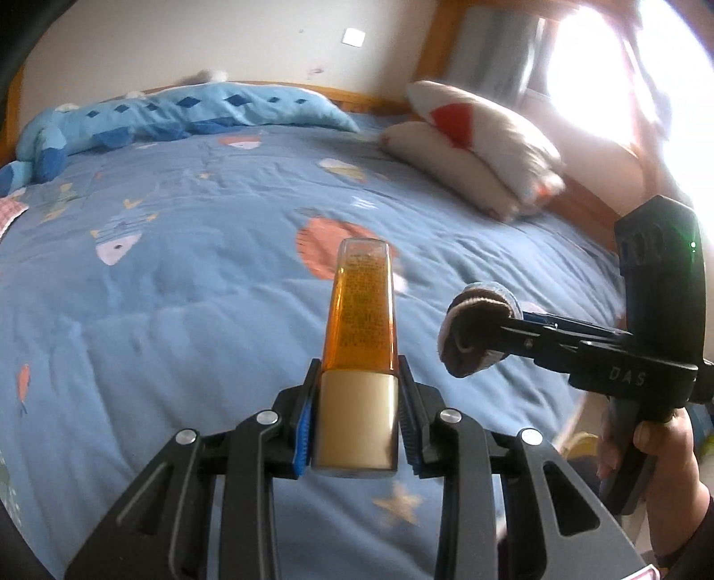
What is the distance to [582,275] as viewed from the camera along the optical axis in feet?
1.656

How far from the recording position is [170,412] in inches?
6.07

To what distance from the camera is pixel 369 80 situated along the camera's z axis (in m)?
1.063

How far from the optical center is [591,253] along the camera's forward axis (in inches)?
24.69

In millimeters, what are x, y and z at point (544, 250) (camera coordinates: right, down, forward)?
(447, -114, 539)

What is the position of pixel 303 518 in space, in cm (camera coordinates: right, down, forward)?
(-3.5, 14.4, 13.3)

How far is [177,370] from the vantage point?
0.586ft

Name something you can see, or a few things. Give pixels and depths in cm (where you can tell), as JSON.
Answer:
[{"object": "blue fish-print blanket", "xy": [178, 276], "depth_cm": 25.4}, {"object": "sock", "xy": [473, 330], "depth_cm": 13.3}, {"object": "amber bottle", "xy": [361, 321], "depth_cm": 11.2}, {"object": "long blue plush toy", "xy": [147, 120]}]

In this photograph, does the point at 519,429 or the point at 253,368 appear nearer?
the point at 253,368

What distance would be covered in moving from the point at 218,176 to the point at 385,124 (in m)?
0.997

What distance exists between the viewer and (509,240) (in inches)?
20.02

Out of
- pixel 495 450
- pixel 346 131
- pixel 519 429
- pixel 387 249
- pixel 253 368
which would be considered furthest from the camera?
pixel 346 131

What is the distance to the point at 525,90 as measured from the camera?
790mm

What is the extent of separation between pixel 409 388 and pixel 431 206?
562mm

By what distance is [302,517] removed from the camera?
13.4cm

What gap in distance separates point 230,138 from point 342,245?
0.793 m

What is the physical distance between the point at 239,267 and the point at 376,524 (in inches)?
11.19
